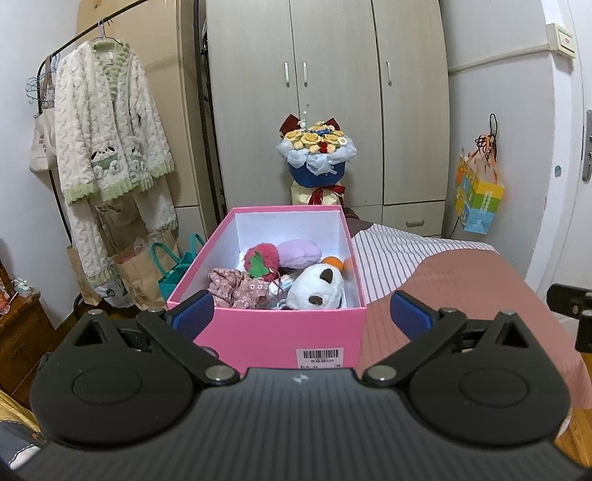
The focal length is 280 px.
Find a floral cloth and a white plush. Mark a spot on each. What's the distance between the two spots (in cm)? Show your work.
Floral cloth: pixel (236, 289), depth ≈ 36.1 cm
White plush: pixel (315, 289), depth ≈ 36.2 cm
Difference across the image ≈ 10.5 cm
Depth difference = 36.2 - 36.1 = 0.1 cm
Distance = sqrt(difference across the image^2 + depth difference^2) = sqrt(10.5^2 + 0.1^2) = 10.5 cm
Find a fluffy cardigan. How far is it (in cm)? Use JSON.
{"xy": [110, 133], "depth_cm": 81.0}
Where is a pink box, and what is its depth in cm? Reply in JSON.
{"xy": [281, 333], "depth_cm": 26.1}
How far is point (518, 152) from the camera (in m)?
0.664
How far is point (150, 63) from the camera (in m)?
1.009
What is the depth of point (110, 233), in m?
1.338
